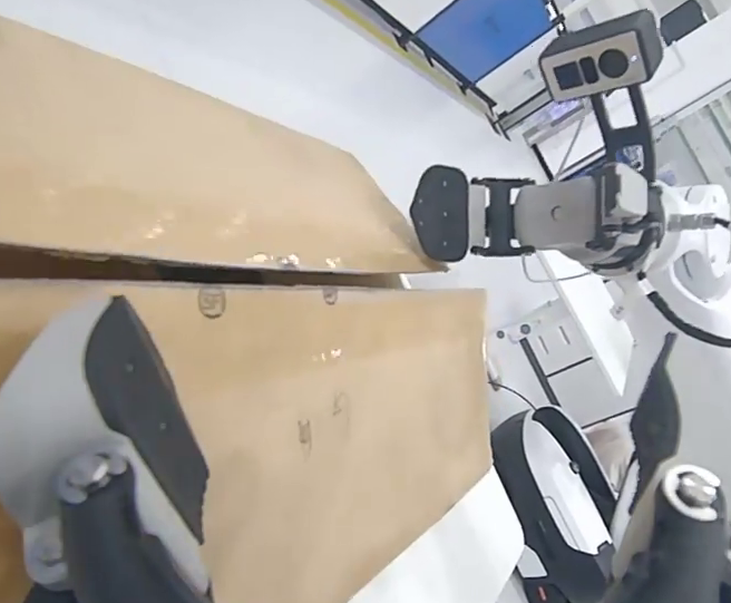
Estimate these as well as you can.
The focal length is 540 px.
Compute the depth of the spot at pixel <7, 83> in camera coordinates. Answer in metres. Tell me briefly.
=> Maybe 0.17 meters.
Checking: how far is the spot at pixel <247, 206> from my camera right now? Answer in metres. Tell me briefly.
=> About 0.22 meters.
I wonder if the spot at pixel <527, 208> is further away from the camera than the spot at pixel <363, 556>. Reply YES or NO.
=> YES.
